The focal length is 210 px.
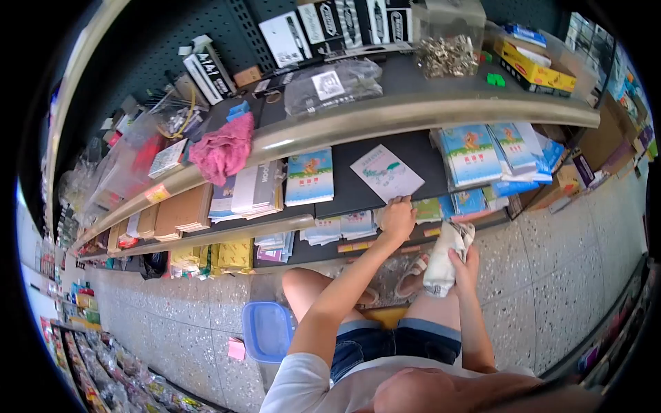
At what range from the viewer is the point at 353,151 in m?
0.649

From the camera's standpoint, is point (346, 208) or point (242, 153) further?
point (346, 208)

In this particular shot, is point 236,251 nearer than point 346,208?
No

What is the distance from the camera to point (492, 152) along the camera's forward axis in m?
0.486

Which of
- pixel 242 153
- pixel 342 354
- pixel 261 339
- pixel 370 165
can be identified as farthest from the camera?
pixel 261 339

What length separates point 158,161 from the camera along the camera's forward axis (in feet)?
1.114

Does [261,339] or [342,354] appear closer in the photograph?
[342,354]

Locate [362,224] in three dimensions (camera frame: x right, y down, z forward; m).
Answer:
(0.100, 0.067, 0.965)

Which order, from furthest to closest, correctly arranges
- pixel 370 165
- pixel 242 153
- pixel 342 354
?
pixel 370 165
pixel 342 354
pixel 242 153

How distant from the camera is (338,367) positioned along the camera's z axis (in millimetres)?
464

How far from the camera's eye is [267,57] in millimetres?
368

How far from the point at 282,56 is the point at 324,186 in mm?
377

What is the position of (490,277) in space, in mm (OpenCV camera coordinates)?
(838, 382, 922)

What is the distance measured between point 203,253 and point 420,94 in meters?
1.099

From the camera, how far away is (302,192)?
61.5 cm

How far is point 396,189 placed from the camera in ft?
1.881

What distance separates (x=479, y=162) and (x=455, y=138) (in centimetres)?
10.1

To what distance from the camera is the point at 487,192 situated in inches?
34.57

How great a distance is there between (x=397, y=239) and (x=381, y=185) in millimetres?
199

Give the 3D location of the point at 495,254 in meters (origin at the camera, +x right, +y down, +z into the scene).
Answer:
(0.894, 0.256, 0.957)

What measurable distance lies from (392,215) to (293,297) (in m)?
0.431

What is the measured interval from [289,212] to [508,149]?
2.360 feet

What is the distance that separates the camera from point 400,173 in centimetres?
58.9
